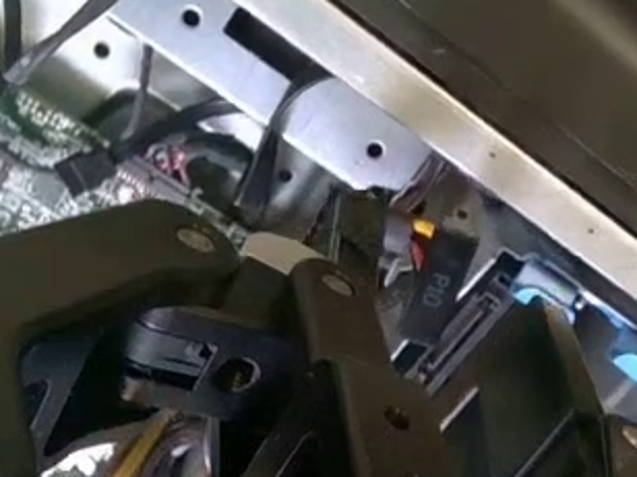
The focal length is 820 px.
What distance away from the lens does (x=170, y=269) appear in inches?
3.91

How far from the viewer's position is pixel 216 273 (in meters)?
0.104

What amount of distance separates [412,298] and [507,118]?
4.4 centimetres

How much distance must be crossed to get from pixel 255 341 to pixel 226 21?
14.7 cm

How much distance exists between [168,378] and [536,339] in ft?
0.216

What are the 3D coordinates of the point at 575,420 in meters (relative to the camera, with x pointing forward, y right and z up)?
(0.114, 0.037, -0.026)

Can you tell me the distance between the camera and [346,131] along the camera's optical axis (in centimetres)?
23.9

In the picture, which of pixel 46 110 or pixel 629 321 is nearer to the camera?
pixel 629 321

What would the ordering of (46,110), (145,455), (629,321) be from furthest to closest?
(46,110) → (145,455) → (629,321)

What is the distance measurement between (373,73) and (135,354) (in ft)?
0.279

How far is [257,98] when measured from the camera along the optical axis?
23.7 centimetres

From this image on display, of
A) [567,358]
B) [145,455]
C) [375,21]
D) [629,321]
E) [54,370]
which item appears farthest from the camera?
[145,455]

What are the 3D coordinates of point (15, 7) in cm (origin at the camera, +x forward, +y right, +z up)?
(20.8, -7.1, 5.4)

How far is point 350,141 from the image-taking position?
24.1 cm

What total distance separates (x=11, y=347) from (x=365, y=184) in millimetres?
175

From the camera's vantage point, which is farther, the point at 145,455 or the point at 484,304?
the point at 145,455

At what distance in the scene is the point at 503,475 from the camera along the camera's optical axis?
0.119 metres

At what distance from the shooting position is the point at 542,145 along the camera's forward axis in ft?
0.545

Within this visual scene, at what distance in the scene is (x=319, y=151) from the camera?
24.2 cm

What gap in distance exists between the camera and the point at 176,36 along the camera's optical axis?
0.763 ft

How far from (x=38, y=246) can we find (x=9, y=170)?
25.5cm

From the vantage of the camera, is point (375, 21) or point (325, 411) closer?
point (325, 411)

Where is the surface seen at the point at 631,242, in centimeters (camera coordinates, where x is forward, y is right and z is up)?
(17.3, 6.9, -0.1)
